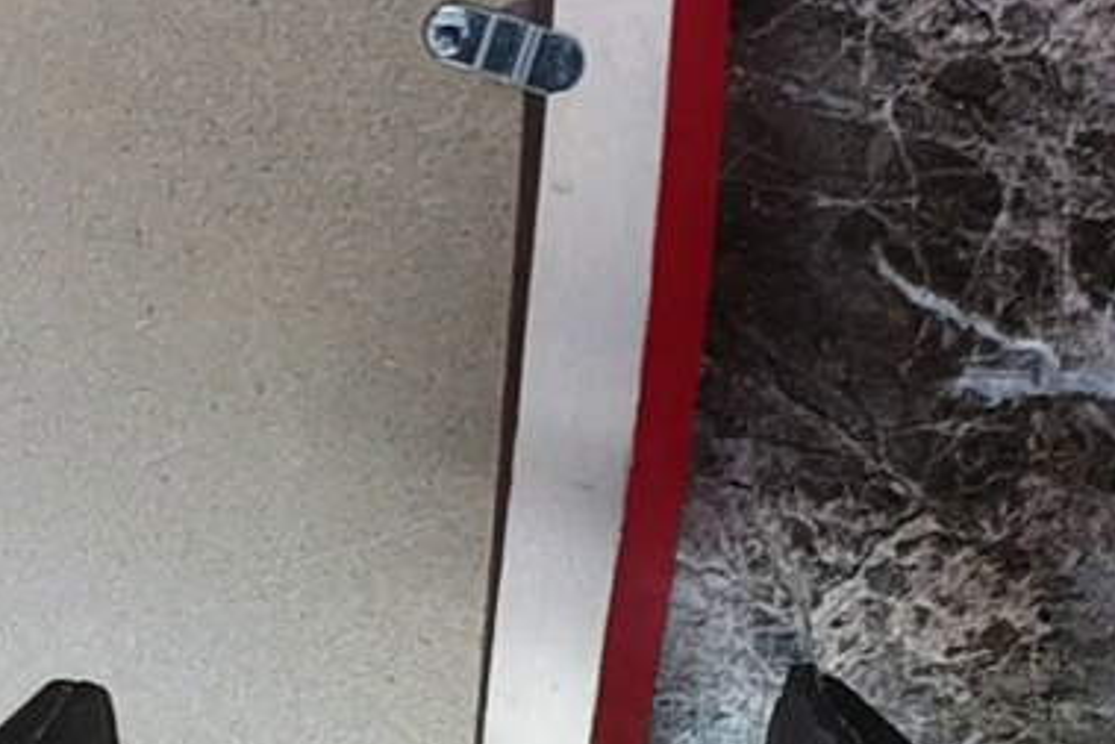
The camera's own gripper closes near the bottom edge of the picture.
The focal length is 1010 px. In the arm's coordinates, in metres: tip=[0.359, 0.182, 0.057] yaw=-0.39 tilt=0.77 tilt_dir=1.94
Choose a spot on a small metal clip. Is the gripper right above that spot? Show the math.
Small metal clip: pixel (501, 48)
Spot straight below the gripper: (571, 661)
Offset right in the picture ≈ -0.008 m
Offset up in the picture ≈ 0.078 m
Picture right, in the arm's axes = (cos(yaw), sin(yaw)) = (cos(-0.39), sin(-0.39)) = (0.925, -0.380)
Picture up, in the arm's axes = (-sin(yaw), cos(yaw)) = (0.380, 0.925)
Move = offset right * picture right + offset up * picture up = -0.008 * (0.925, -0.380) + 0.078 * (0.380, 0.925) = (0.022, 0.075) m
Goal = tip + move = (0.359, 0.182) + (0.022, 0.075) = (0.381, 0.257) m
Length of the move = sqrt(0.022^2 + 0.075^2) = 0.078 m
Lined up (within 0.02 m)? 0.078 >= 0.02, so no
